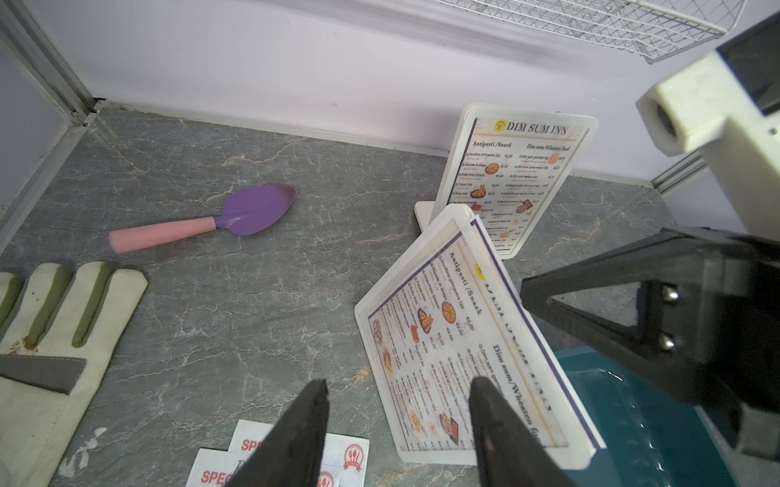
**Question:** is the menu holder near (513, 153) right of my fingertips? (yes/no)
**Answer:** yes

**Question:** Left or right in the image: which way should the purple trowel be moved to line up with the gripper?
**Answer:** right

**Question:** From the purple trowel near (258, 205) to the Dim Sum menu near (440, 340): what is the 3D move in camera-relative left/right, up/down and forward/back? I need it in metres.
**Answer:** right: 0.236 m / down: 0.127 m / back: 0.166 m

